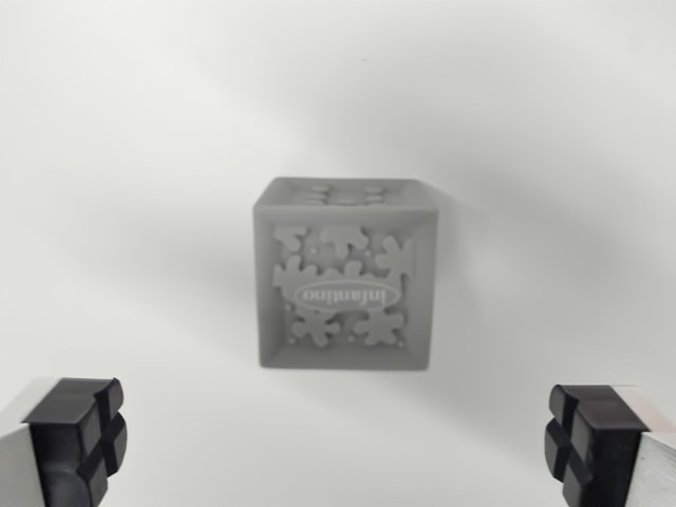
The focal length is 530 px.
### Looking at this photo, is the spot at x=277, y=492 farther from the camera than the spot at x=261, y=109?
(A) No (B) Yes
(B)

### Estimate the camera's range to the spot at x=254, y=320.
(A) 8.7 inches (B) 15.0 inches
(A)

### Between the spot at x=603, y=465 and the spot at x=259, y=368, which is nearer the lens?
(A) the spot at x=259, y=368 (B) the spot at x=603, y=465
(B)

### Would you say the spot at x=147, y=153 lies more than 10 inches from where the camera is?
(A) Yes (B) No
(B)

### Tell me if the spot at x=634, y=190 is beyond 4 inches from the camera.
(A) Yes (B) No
(A)

